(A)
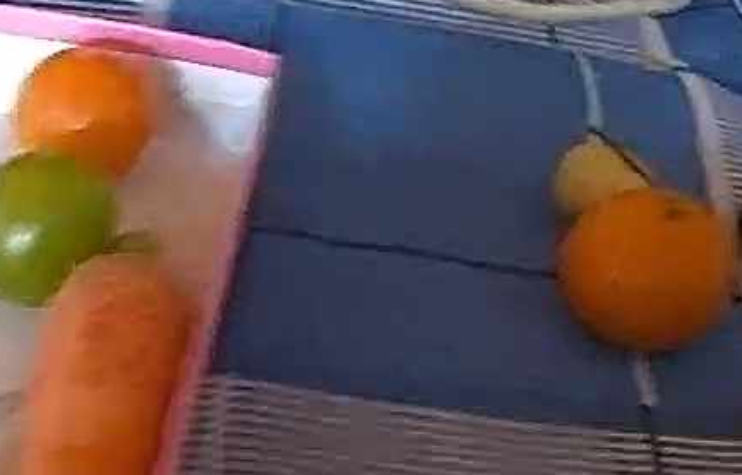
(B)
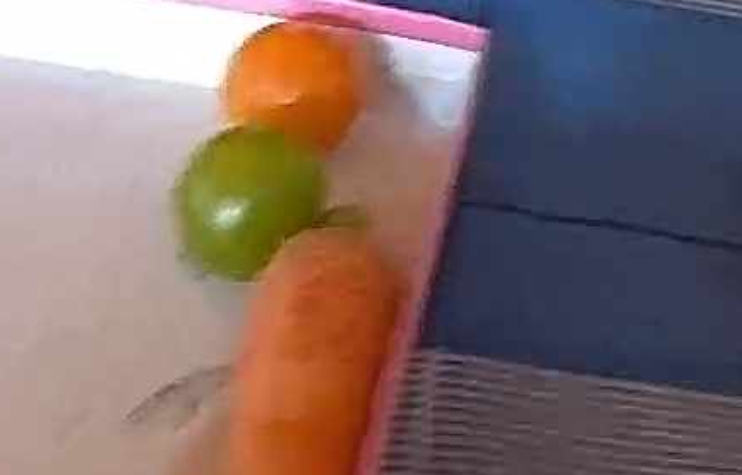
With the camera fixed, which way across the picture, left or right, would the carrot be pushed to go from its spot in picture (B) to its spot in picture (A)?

left

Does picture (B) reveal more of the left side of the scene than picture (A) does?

yes

